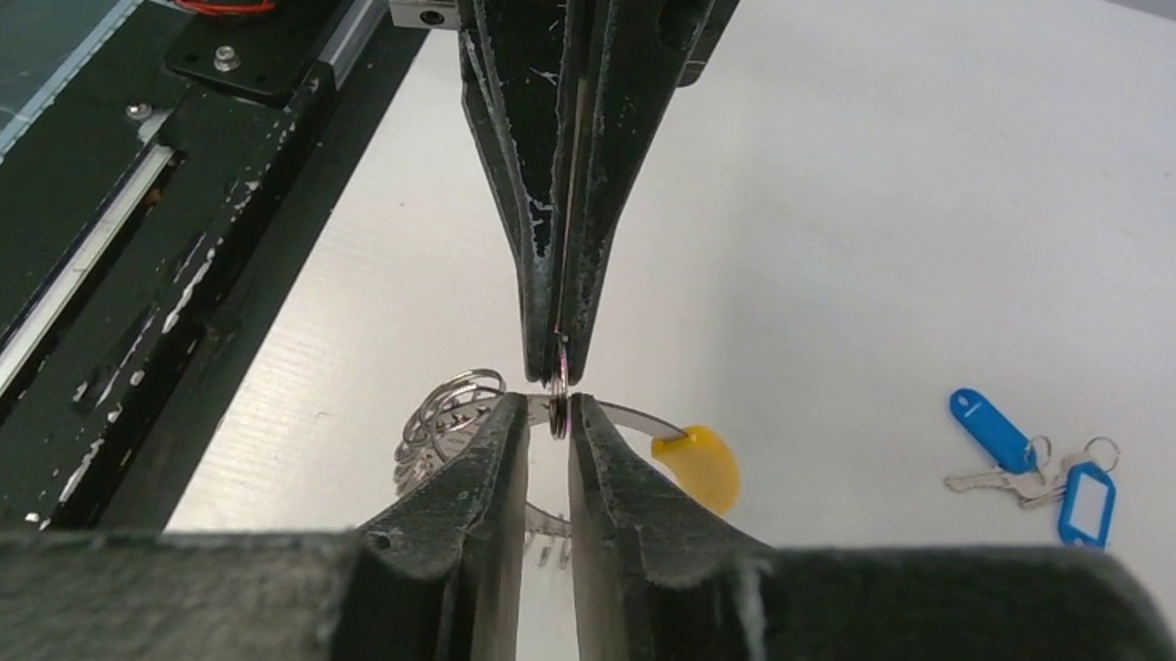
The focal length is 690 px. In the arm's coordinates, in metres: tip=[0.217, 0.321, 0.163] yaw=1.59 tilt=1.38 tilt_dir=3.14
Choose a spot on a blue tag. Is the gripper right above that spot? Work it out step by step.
Blue tag: pixel (975, 413)
Spot straight below the gripper: (508, 547)
Error right in the picture ≈ 0.231 m
Error up in the picture ≈ 0.068 m
Picture right, in the arm's axes = (cos(yaw), sin(yaw)) = (cos(1.59), sin(1.59)) = (-0.019, 1.000)
Picture up, in the arm's axes = (-sin(yaw), cos(yaw)) = (-1.000, -0.019)
Move = error right × picture right + error up × picture up = 0.231 × (-0.019, 1.000) + 0.068 × (-1.000, -0.019) = (-0.072, 0.230) m
Goal = tip + move = (0.217, 0.321) + (-0.072, 0.230) = (0.145, 0.551) m
Length of the move = √((-0.072)² + 0.230²) = 0.241 m
Lined up (within 0.02 m)? 0.241 ≥ 0.02, so no
